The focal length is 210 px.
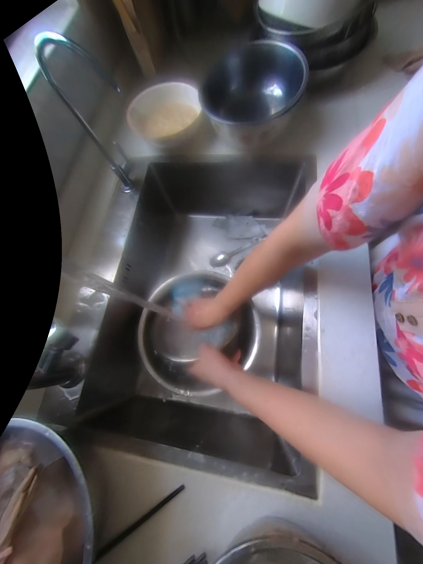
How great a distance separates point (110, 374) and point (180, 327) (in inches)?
10.45

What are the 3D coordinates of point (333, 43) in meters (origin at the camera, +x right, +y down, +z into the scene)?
(0.235, -0.457, 0.397)

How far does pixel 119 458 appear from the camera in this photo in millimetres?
319

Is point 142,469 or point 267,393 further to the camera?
point 142,469

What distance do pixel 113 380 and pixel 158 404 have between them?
6.37 inches

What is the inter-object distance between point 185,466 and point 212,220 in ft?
1.833

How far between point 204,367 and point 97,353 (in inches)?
14.80

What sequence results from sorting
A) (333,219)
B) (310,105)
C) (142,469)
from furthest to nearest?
(310,105), (142,469), (333,219)

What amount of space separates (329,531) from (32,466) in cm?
38.6

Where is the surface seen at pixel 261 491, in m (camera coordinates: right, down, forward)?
(0.068, 0.287, 0.283)

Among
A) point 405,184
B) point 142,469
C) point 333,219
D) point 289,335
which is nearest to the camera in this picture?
point 405,184

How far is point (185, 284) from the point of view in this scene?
0.507m

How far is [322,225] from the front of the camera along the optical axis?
21.7cm

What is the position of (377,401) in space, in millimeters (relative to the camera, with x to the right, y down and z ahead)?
(234, 168, 288)

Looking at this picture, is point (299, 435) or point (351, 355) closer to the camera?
point (299, 435)

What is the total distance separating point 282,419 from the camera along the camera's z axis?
0.250 meters

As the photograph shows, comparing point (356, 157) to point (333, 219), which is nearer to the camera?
point (356, 157)

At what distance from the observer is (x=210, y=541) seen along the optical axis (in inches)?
10.42

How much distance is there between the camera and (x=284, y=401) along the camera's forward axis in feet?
0.869

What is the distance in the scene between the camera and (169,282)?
501 millimetres

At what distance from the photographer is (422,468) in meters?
0.163

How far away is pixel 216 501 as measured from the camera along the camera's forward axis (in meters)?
0.283

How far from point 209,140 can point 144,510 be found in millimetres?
653
